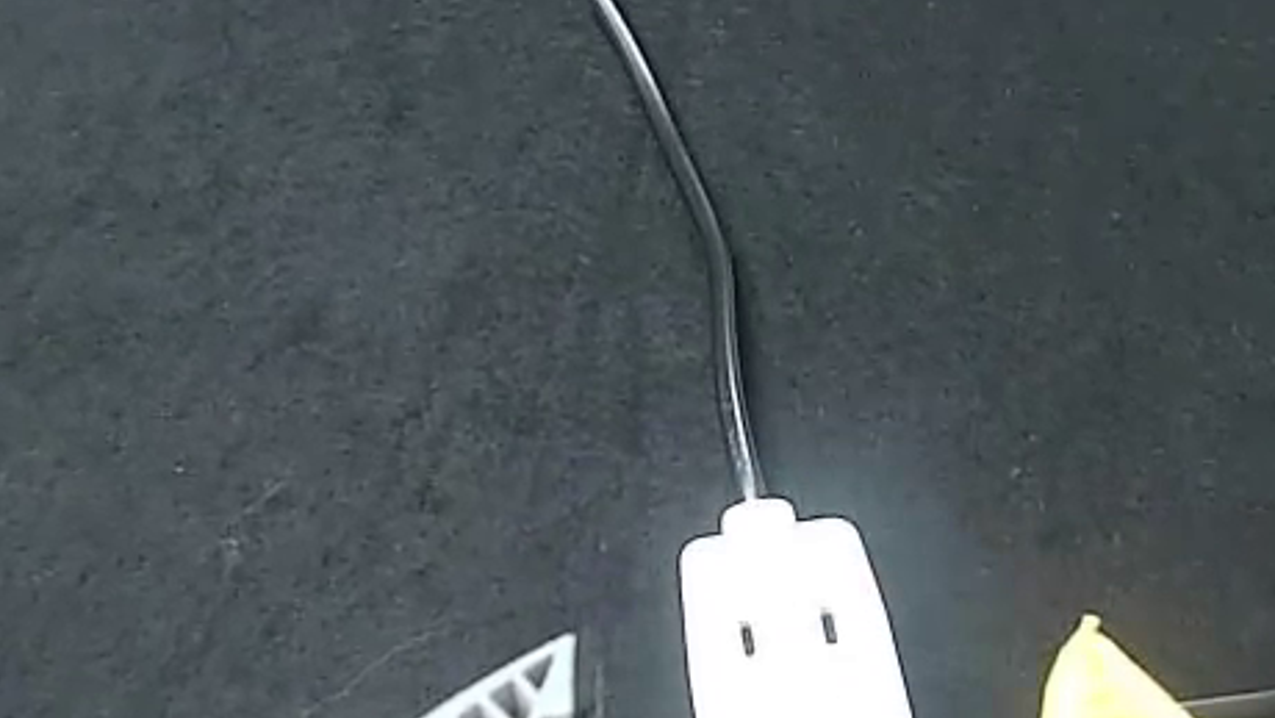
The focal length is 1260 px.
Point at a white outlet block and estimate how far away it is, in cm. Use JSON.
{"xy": [799, 702], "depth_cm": 16.7}
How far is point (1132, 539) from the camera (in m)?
0.202
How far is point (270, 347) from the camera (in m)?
0.225
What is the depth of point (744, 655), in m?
0.172
